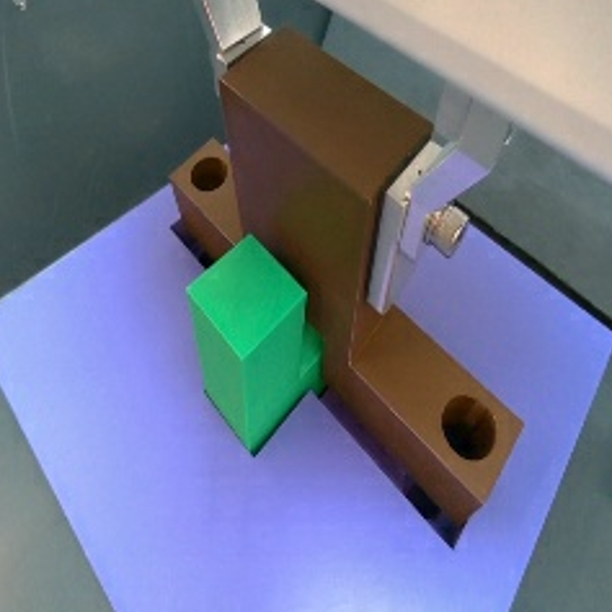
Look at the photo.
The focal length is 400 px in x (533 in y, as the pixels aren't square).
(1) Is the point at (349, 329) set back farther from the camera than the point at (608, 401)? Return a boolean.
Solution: False
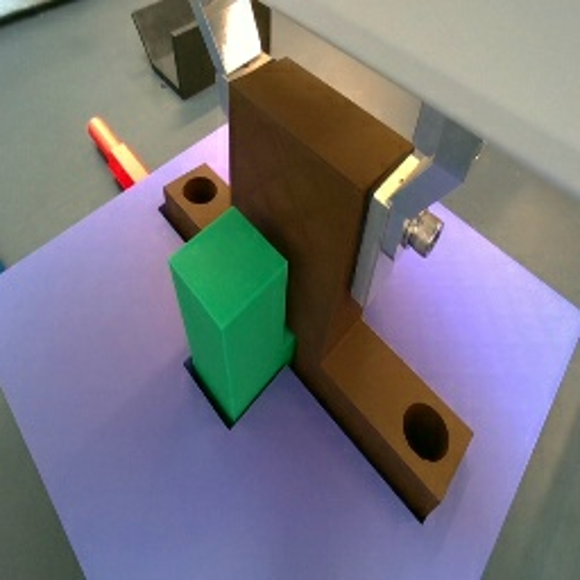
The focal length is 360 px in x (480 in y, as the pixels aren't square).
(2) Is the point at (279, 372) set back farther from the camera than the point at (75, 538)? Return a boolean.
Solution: True
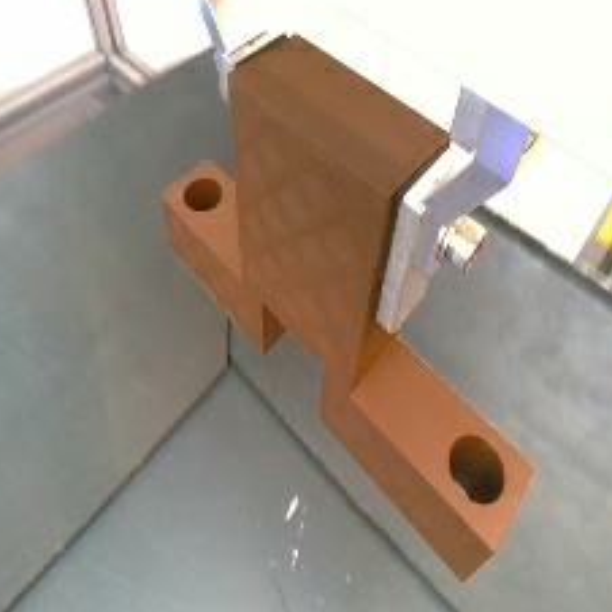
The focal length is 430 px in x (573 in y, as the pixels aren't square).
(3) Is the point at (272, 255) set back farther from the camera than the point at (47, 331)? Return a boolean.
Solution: False
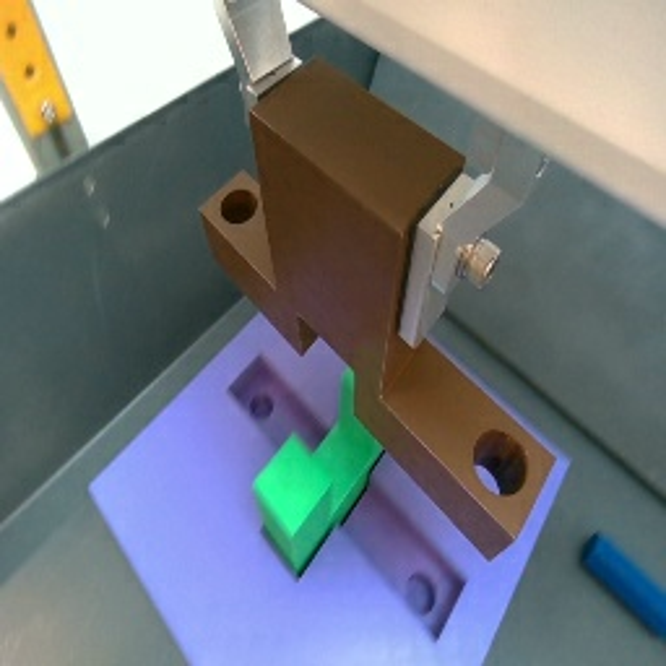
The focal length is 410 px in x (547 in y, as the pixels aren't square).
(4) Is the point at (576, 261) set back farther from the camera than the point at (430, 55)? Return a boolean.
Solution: True
